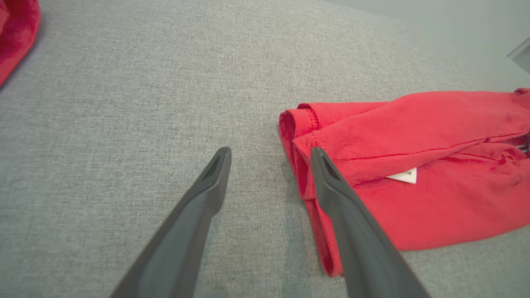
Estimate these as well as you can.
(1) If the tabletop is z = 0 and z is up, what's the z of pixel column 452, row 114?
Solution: 0.027 m
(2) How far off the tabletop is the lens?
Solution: 0.123 m
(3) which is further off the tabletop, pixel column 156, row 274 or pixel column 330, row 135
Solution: pixel column 156, row 274
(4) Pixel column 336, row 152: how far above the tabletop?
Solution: 0.025 m
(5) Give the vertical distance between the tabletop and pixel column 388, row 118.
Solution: 0.027 m
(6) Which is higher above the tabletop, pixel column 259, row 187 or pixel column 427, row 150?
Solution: pixel column 427, row 150
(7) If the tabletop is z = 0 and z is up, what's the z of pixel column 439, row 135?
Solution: 0.025 m
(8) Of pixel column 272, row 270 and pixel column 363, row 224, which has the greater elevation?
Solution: pixel column 363, row 224
